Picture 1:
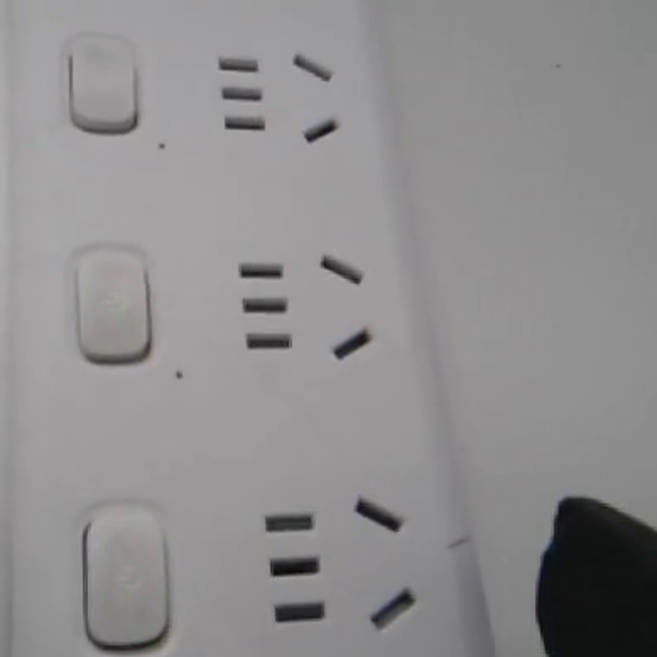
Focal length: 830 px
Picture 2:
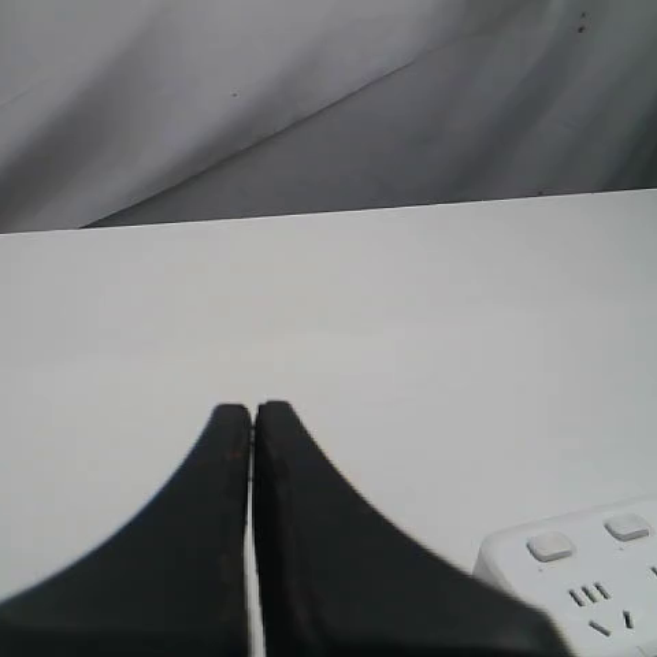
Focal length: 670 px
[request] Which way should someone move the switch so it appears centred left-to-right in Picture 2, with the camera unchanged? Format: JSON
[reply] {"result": "left"}
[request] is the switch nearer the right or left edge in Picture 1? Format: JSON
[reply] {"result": "left"}
